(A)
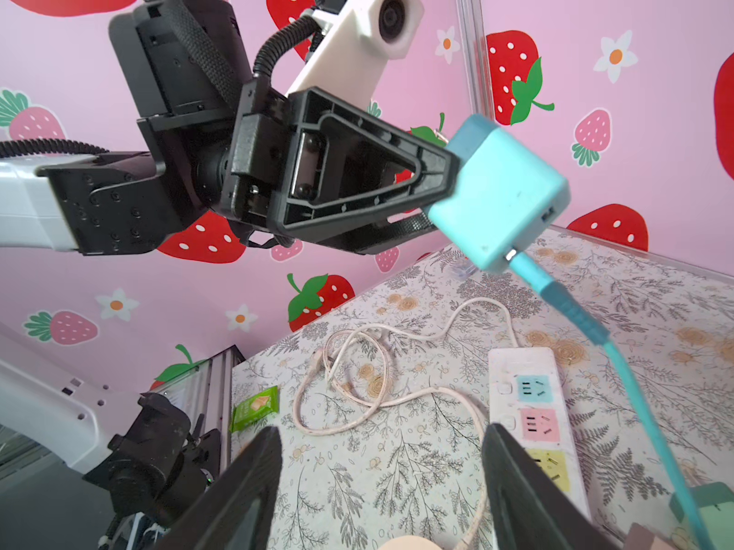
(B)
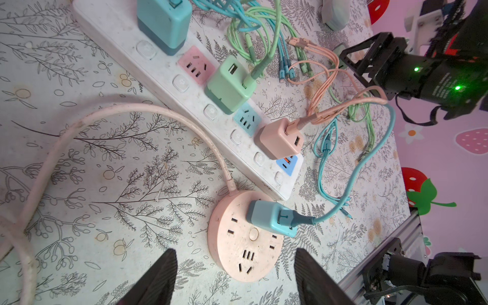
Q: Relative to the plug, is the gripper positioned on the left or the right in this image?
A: right
